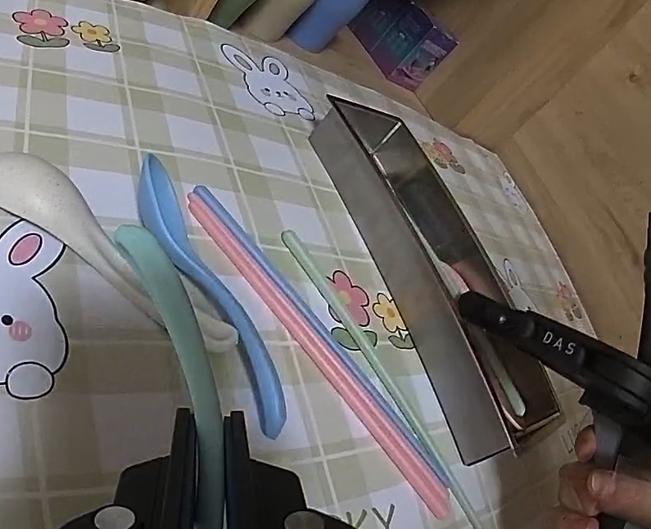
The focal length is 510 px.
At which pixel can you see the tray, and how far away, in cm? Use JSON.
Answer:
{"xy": [408, 307], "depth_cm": 33.1}

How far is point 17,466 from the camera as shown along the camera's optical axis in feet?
0.463

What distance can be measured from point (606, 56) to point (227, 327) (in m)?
0.727

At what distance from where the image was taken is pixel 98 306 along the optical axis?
0.199 m

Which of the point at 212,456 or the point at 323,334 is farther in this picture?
the point at 323,334

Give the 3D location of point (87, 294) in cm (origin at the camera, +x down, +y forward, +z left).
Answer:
(1.2, 19.9, 10.2)

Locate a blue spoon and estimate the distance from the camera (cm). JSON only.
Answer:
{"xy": [211, 282], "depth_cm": 22.7}

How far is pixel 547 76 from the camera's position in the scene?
0.662m

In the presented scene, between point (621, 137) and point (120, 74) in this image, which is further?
point (621, 137)

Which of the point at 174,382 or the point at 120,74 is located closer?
the point at 174,382

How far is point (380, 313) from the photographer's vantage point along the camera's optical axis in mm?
325

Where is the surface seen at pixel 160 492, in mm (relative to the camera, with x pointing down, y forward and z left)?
(43, 83, 29)

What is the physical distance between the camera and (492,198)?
24.59 inches

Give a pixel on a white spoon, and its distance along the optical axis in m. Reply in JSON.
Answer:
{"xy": [47, 209], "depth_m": 0.192}

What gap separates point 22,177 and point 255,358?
132 millimetres

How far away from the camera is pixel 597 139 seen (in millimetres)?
657

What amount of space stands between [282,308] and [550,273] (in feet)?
1.595

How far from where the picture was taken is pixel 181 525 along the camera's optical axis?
2.97 inches

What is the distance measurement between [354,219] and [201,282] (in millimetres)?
163

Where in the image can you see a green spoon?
[178, 340]

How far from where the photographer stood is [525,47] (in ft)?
2.016
